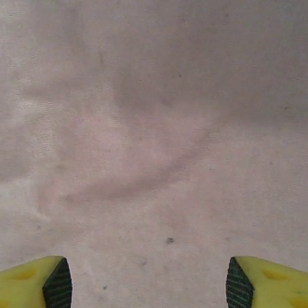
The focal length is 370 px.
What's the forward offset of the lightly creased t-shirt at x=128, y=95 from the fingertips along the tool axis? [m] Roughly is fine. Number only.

0.10

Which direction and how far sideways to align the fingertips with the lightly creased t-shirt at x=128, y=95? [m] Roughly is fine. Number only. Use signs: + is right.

-0.01

